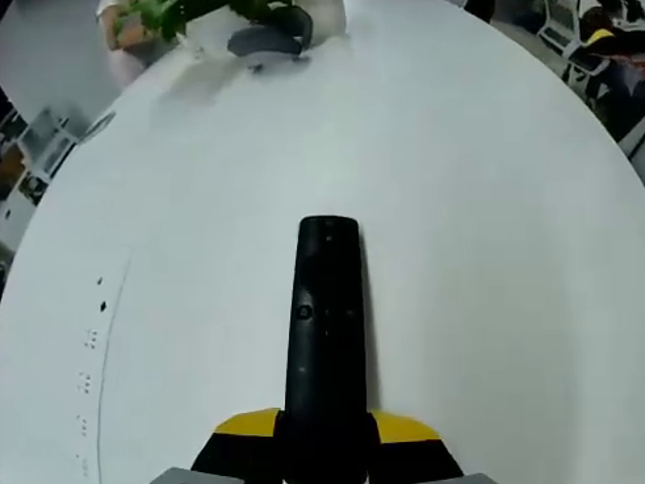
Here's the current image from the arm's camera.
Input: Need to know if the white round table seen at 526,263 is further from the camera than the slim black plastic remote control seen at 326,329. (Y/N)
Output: Y.
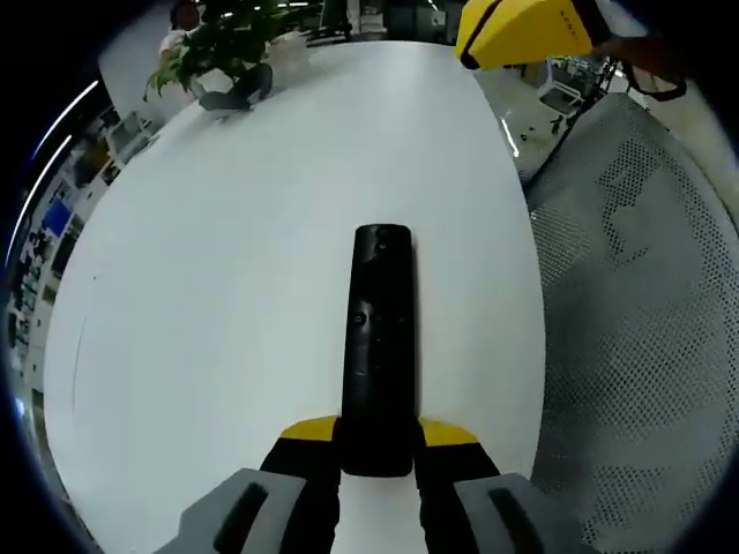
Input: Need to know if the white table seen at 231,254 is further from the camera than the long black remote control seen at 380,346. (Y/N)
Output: Y.
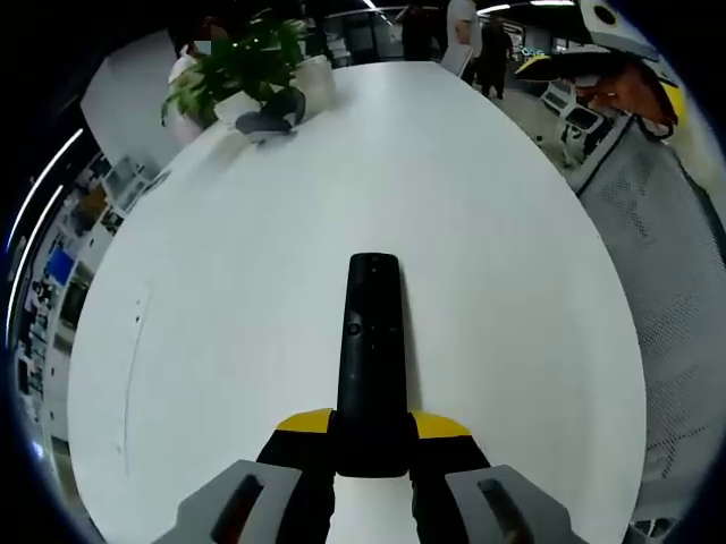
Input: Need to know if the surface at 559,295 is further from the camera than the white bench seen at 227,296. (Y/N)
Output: N.
